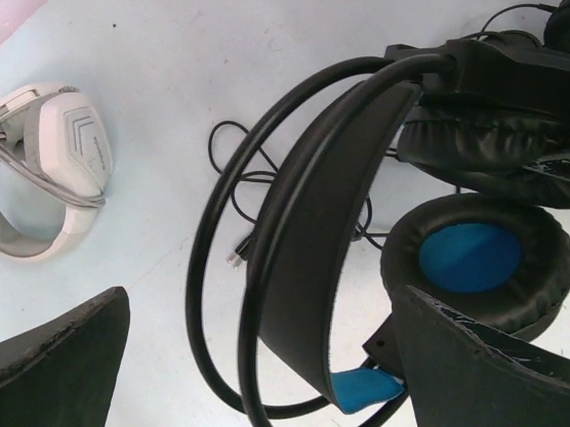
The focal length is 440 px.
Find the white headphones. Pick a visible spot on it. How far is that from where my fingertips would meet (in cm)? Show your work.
Where the fingertips would meet: pixel (261, 296), depth ≈ 14.9 cm
White headphones: pixel (40, 130), depth ≈ 43.7 cm
Ahead = object depth - fingertip depth = 43.7 - 14.9 = 28.8 cm
Right of the fingertips ≈ -22.5 cm
Down from the fingertips ≈ -13.1 cm
Distance = √(ahead² + right² + down²) = √(28.8² + (-22.5)² + (-13.1)²) = 38.8 cm
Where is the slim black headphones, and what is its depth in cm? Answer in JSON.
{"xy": [493, 96], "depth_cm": 16.7}
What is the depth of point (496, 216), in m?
0.246
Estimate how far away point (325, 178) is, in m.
0.151
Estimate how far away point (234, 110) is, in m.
0.485
